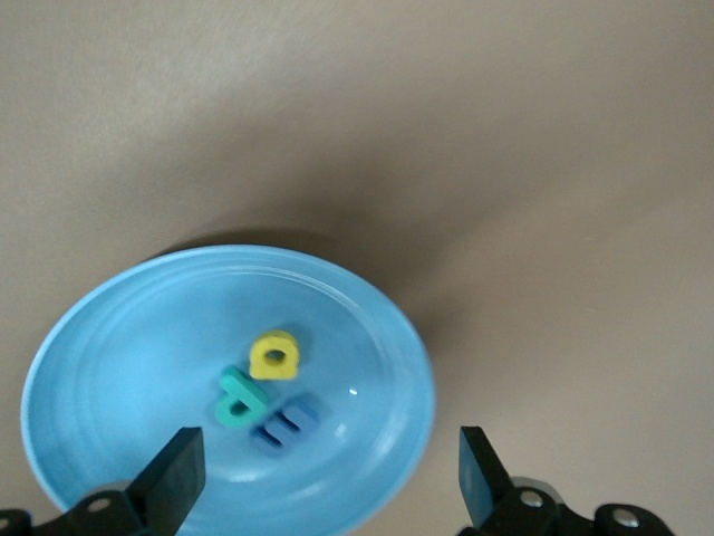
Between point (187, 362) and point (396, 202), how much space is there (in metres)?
0.134

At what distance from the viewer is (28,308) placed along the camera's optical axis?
202 mm

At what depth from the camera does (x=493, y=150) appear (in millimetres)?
220

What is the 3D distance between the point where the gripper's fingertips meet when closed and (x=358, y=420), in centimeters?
9.0

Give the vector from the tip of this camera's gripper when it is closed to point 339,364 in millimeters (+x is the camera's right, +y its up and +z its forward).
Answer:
(-1, 12, 72)

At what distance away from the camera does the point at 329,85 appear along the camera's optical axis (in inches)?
7.64

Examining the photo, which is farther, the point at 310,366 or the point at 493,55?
the point at 310,366

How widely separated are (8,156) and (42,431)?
4.91 inches

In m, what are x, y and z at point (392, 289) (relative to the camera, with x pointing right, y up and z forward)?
(0.017, -0.009, 0.235)

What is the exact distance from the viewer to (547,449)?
0.996 feet

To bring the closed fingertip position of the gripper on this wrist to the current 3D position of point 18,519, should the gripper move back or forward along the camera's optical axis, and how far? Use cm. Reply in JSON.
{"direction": "back", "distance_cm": 6.7}

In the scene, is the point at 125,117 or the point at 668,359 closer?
the point at 125,117

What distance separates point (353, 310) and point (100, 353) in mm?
123

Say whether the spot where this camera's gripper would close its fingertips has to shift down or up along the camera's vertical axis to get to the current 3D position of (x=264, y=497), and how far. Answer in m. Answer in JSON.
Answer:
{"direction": "down", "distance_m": 0.071}

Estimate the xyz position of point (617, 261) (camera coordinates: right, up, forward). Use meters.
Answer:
(0.155, 0.007, 0.259)

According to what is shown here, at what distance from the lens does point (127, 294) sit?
0.194 meters

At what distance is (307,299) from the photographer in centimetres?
21.6

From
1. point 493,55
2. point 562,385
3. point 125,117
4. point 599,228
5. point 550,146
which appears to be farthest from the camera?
point 562,385

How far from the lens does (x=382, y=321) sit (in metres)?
0.218

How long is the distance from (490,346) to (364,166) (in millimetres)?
134

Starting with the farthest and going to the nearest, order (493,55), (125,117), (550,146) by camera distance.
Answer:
(550,146) > (493,55) > (125,117)

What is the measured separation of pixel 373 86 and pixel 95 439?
0.223 m

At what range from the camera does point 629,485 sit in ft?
1.102

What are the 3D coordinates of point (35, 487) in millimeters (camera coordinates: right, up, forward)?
(-179, -118, 236)

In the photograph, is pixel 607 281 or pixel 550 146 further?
pixel 607 281

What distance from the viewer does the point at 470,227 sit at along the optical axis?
0.232 m

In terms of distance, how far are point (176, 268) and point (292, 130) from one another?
0.266 ft
